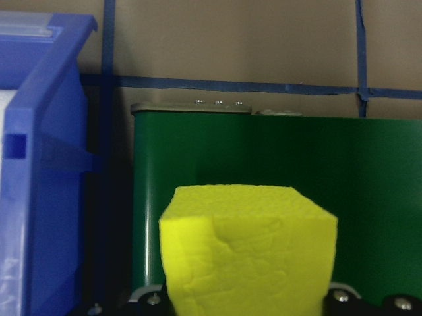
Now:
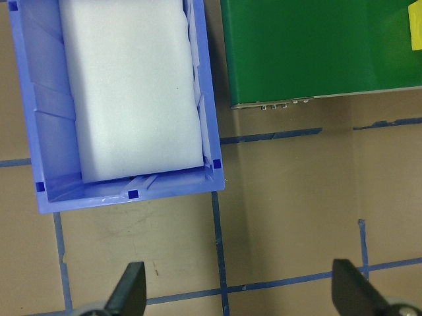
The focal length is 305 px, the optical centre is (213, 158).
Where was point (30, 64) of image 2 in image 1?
out of view
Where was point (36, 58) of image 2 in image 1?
out of view
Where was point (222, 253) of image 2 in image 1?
out of view
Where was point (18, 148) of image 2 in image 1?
out of view
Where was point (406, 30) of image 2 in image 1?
out of view
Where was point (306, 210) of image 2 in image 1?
out of view
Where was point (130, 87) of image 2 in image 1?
out of view
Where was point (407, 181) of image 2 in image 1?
out of view
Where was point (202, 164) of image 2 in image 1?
out of view
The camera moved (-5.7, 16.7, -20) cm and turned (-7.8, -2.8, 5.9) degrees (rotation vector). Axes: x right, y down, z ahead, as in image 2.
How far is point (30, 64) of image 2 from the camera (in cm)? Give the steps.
Same point in image 1: out of view, so can't triangulate
Depth ≈ 32.6 cm
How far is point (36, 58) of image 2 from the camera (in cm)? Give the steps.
Same point in image 1: out of view, so can't triangulate
Depth ≈ 33.9 cm
